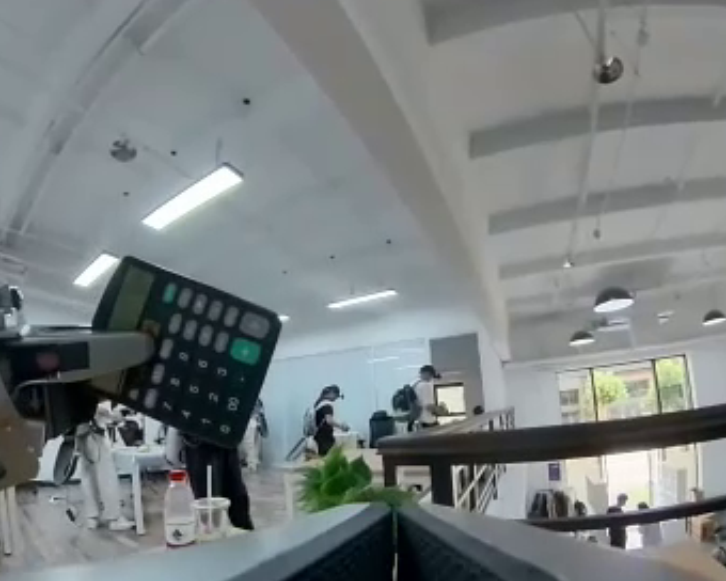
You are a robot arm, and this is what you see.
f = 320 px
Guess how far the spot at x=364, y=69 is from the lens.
Approximately 102.6 centimeters.
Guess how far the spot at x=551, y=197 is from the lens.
Approximately 411.4 centimeters.
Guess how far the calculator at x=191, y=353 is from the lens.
Approximately 24.1 centimeters.
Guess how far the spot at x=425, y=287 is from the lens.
Approximately 629.3 centimeters.
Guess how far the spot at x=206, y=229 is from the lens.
Approximately 468.9 centimeters.
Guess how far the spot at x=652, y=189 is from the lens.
Approximately 360.2 centimeters.
